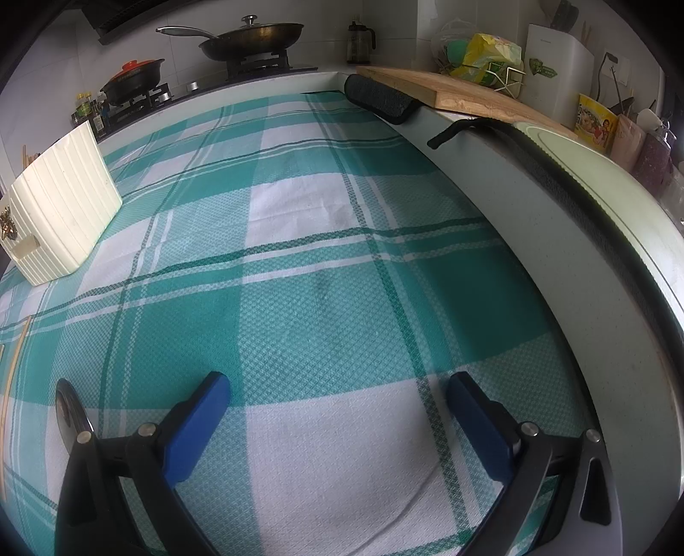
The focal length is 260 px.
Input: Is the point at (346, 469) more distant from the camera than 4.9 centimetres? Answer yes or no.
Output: Yes.
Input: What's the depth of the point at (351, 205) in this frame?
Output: 18.4 centimetres.
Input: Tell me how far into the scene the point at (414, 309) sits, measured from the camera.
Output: 13.1 centimetres.
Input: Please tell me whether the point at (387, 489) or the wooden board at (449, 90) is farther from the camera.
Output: The wooden board at (449, 90).
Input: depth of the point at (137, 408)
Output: 9.9 centimetres.
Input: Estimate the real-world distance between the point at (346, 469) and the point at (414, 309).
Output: 8.3 centimetres.
